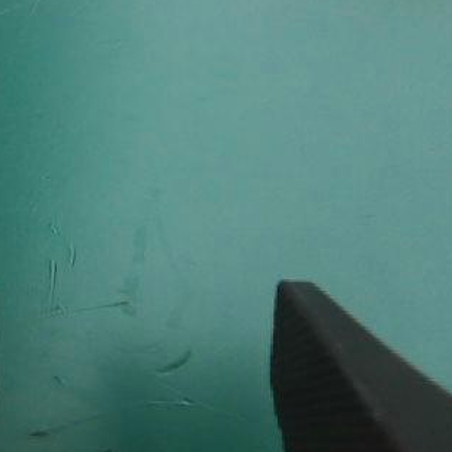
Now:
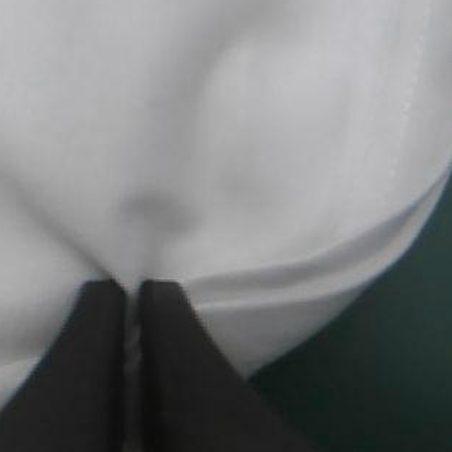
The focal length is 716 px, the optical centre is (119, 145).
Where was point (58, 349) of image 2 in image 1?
on the gripper
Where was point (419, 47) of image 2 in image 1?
out of view
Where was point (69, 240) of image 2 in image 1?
out of view
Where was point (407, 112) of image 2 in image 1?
out of view
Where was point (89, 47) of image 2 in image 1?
out of view
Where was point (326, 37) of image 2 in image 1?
out of view
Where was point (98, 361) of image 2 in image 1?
on the gripper
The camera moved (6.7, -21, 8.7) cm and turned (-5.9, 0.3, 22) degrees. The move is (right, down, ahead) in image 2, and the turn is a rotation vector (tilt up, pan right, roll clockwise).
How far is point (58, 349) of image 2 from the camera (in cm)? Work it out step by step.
Same point in image 1: it moves with the camera, so can't triangulate
Estimated depth ≈ 9.4 cm
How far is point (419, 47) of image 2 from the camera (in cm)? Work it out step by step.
Same point in image 1: out of view, so can't triangulate
Estimated depth ≈ 14.5 cm
